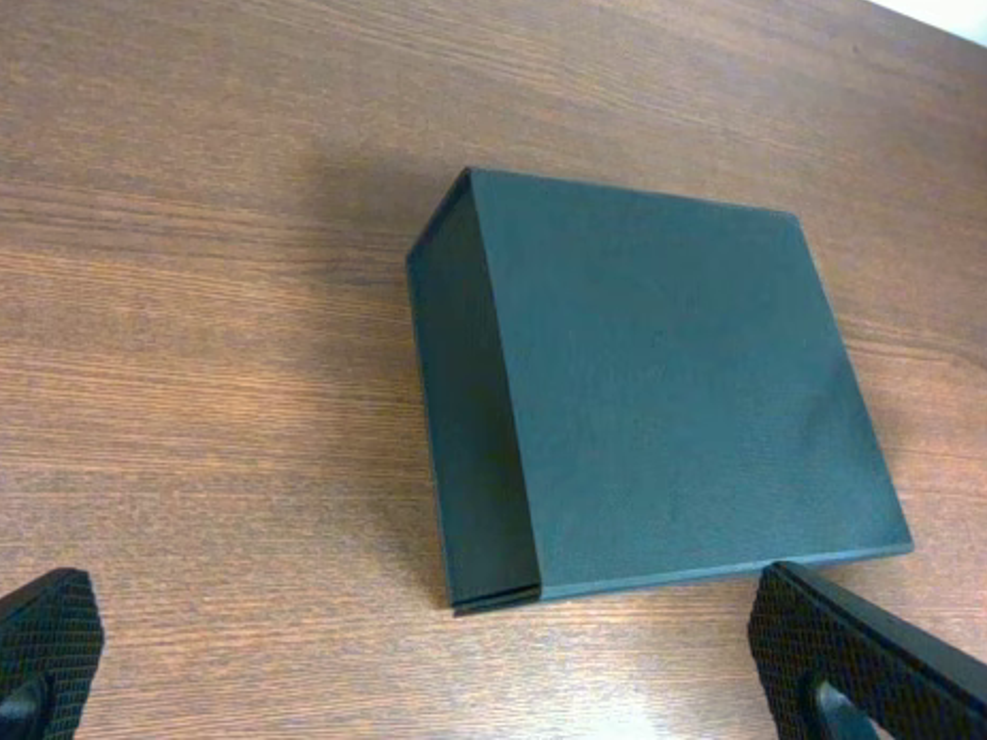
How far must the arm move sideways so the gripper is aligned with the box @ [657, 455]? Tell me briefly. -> Probably 92 millimeters to the right.
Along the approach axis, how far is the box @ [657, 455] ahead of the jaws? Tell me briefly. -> 164 millimeters in the pointing direction.
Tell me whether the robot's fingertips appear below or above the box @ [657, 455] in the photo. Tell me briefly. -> The robot's fingertips appear below the box @ [657, 455] in the photo.
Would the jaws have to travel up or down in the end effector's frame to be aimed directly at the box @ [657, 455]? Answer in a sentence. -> Move down.
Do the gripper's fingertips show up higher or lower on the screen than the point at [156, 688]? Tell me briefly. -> The gripper's fingertips are higher in the camera image.
